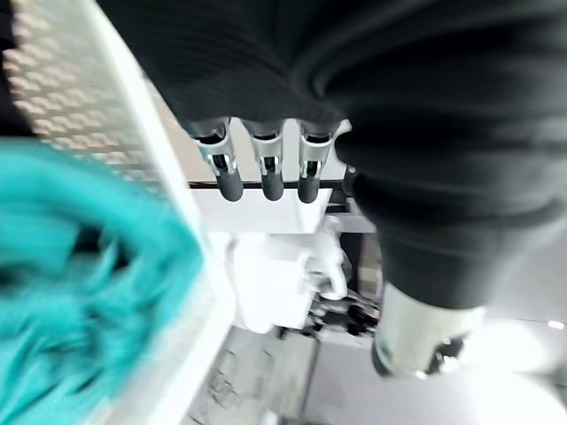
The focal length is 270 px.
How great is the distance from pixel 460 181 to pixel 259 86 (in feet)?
0.201

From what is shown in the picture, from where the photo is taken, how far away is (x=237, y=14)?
0.207 feet

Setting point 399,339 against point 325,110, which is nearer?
point 325,110

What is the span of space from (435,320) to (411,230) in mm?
55

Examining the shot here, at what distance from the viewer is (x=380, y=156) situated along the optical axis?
70 millimetres

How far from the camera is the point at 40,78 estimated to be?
19.7 centimetres

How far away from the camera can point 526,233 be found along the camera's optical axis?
72 mm

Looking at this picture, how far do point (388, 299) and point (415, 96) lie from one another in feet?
0.333

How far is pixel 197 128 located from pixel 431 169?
9.8 centimetres

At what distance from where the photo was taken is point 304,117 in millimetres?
91

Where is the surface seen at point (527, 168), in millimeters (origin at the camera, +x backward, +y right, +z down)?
(-61, 54, -12)

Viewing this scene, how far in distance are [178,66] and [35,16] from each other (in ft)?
0.602

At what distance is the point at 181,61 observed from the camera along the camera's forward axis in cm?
7.7

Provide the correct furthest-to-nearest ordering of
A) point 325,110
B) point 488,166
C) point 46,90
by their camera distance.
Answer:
1. point 46,90
2. point 325,110
3. point 488,166

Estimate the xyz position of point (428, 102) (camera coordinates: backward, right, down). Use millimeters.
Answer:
(-56, 29, -25)

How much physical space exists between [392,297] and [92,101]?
248 millimetres

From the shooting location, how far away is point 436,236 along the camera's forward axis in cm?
8.9

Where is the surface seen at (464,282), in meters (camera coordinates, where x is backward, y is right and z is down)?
(-0.102, 0.066, 0.024)

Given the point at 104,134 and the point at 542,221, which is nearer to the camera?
the point at 542,221

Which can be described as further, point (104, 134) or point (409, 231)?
point (104, 134)

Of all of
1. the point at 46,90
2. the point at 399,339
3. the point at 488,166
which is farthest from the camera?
the point at 46,90

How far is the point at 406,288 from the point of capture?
116 mm

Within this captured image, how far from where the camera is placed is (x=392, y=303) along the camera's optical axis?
129 millimetres
